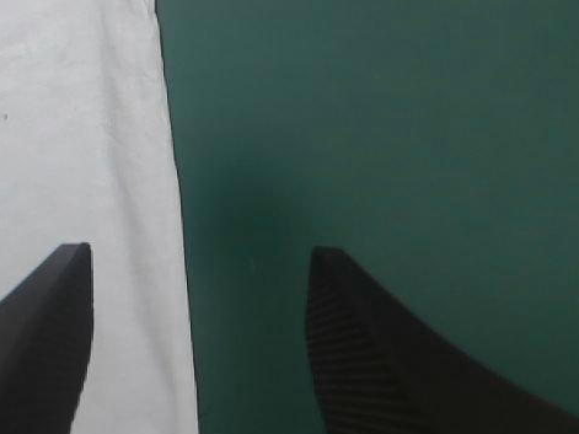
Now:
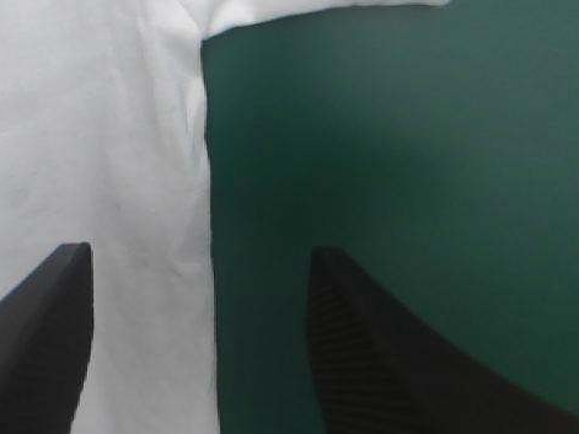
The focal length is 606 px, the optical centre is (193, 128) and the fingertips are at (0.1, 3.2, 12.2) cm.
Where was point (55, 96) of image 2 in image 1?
out of view
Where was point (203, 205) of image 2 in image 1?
[158, 51]
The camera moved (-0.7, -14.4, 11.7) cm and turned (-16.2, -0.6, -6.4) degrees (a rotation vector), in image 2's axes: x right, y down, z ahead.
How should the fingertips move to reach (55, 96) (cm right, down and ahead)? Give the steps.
Same point in image 1: out of view, so can't triangulate
Depth ≈ 15.9 cm
Right of the camera = (x − centre x) × depth ÷ focal length = (55 − 193) × 15.9 ÷ 606 = -3.6 cm
Down from the camera = (y − centre y) × depth ÷ focal length = (96 − 128) × 15.9 ÷ 606 = -0.8 cm
Offset = (right, down, depth) − fingertips = (-3.6, -0.8, 15.9) − (0.1, 3.2, 12.2) = (-3.7, -4.0, 3.7) cm
Between the fingers? no
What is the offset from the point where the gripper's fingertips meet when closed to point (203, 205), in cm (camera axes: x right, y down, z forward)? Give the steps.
Same point in image 1: (158, 51)
Lens distortion: small
Without the rotation = (158, 51) rotated by (16.2, 0.6, 6.4) degrees = (181, -138)
Shift in y = -138 − 205 = -343 px
Pixels from centre = -138 − 128 = -266 px
Depth = (focal length × move down − pixels from centre × move ahead) ÷ shift = (606 × (-14.4) − (-266) × 11.7) ÷ (-343) = (-8726.4 − (-3112.2)) ÷ (-343) = -5614.2 ÷ (-343) = 16.4 cm
Right of the camera = (x − centre x) × depth ÷ focal length = (203 − 193) × 16.4 ÷ 606 = 0.3 cm
Down from the camera = (y − centre y) × depth ÷ focal length = (205 − 128) × 16.4 ÷ 606 = 2.1 cm
Offset = (right, down, depth) − fingertips = (0.3, 2.1, 16.4) − (0.1, 3.2, 12.2) = (0.2, -1.1, 4.2) cm
Between the fingers? no
